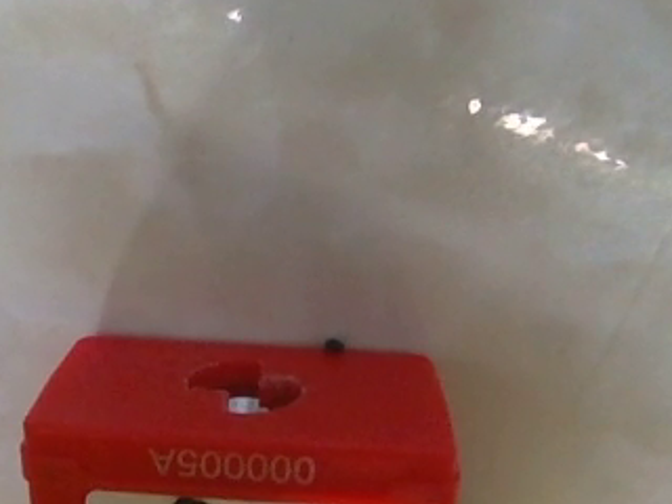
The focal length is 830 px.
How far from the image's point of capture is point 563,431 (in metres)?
0.093

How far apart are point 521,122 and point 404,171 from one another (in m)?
0.012

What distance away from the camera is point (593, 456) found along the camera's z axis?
9.4 cm

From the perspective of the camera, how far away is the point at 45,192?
0.084 m

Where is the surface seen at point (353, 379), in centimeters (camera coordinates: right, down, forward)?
(0.2, 1.3, 8.3)

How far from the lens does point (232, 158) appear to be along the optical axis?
83 mm

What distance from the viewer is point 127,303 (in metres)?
0.088

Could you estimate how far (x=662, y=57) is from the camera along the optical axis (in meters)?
0.081

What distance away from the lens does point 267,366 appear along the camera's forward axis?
0.277 feet

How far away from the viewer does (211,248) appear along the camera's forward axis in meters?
0.086

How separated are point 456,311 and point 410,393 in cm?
1.2

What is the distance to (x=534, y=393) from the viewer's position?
0.299ft

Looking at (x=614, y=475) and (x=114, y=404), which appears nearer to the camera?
(x=114, y=404)

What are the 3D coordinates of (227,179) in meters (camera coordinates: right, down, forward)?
(-0.011, -0.007, 0.084)

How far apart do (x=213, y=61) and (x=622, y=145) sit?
0.131 ft

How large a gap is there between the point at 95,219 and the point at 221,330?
18 millimetres

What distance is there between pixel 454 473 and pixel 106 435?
0.030m

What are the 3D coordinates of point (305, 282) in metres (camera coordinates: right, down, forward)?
(-0.003, 0.003, 0.087)
